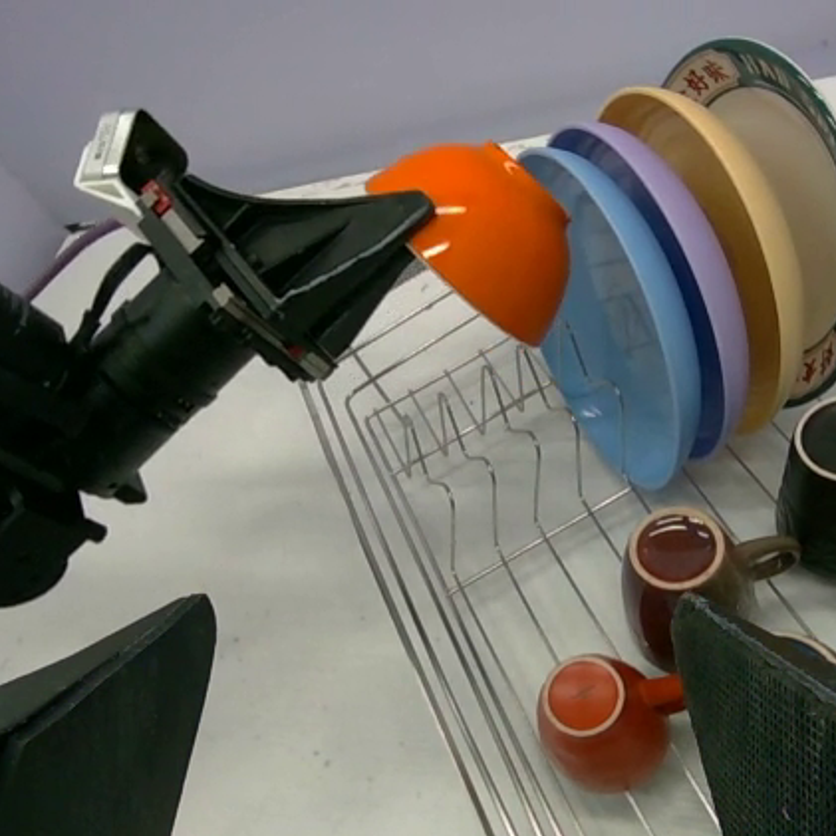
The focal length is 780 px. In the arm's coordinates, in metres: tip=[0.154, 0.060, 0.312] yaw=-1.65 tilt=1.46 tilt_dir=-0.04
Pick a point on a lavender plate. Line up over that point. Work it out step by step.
Lavender plate: at (634, 167)
Spot straight below the gripper: (674, 834)
Offset right in the image: about 0.051 m, after correcting for the viewing angle (in raw pixels, the point is left of the landing spot)
Offset up in the image: about 0.246 m
Image right, in the arm's axes = (cos(yaw), sin(yaw)) = (cos(-1.65), sin(-1.65)) = (-0.079, -0.997)
Image up, in the arm's axes = (-sin(yaw), cos(yaw)) = (0.997, -0.079)
Move = offset right * image right + offset up * image up = 0.051 * (-0.079, -0.997) + 0.246 * (0.997, -0.079) = (0.241, -0.070) m
Goal = tip + move = (0.154, 0.060) + (0.241, -0.070) = (0.395, -0.010) m
Distance to move = sqrt(0.241^2 + (-0.070)^2) = 0.251 m
Already lined up (within 0.02 m)? 0.251 >= 0.02, so no
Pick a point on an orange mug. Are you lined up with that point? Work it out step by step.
Orange mug: at (602, 713)
Spot straight below the gripper: (674, 834)
Offset right in the image: about -0.014 m
Offset up in the image: about 0.040 m
Image right, in the arm's axes = (cos(yaw), sin(yaw)) = (cos(-1.65), sin(-1.65)) = (-0.079, -0.997)
Image up, in the arm's axes = (-sin(yaw), cos(yaw)) = (0.997, -0.079)
Move = offset right * image right + offset up * image up = -0.014 * (-0.079, -0.997) + 0.040 * (0.997, -0.079) = (0.041, 0.011) m
Goal = tip + move = (0.154, 0.060) + (0.041, 0.011) = (0.195, 0.071) m
Distance to move = sqrt(0.041^2 + 0.011^2) = 0.042 m
Lined up (within 0.02 m)? 0.042 >= 0.02, so no
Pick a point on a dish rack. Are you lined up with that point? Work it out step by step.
Dish rack: at (493, 521)
Spot straight below the gripper: (674, 834)
Offset right in the image: about -0.088 m
Offset up in the image: about 0.201 m
Image right, in the arm's axes = (cos(yaw), sin(yaw)) = (cos(-1.65), sin(-1.65)) = (-0.079, -0.997)
Image up, in the arm's axes = (-sin(yaw), cos(yaw)) = (0.997, -0.079)
Move = offset right * image right + offset up * image up = -0.088 * (-0.079, -0.997) + 0.201 * (0.997, -0.079) = (0.207, 0.072) m
Goal = tip + move = (0.154, 0.060) + (0.207, 0.072) = (0.361, 0.132) m
Distance to move = sqrt(0.207^2 + 0.072^2) = 0.219 m
Lined up (within 0.02 m)? 0.219 >= 0.02, so no
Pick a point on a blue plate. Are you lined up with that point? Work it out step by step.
Blue plate: at (620, 352)
Spot straight below the gripper: (674, 834)
Offset right in the image: about 0.019 m, after correcting for the viewing angle (in raw pixels, the point is left of the landing spot)
Offset up in the image: about 0.252 m
Image right, in the arm's axes = (cos(yaw), sin(yaw)) = (cos(-1.65), sin(-1.65)) = (-0.079, -0.997)
Image up, in the arm's axes = (-sin(yaw), cos(yaw)) = (0.997, -0.079)
Move = offset right * image right + offset up * image up = 0.019 * (-0.079, -0.997) + 0.252 * (0.997, -0.079) = (0.250, -0.039) m
Goal = tip + move = (0.154, 0.060) + (0.250, -0.039) = (0.404, 0.021) m
Distance to move = sqrt(0.250^2 + (-0.039)^2) = 0.253 m
Lined up (within 0.02 m)? 0.253 >= 0.02, so no
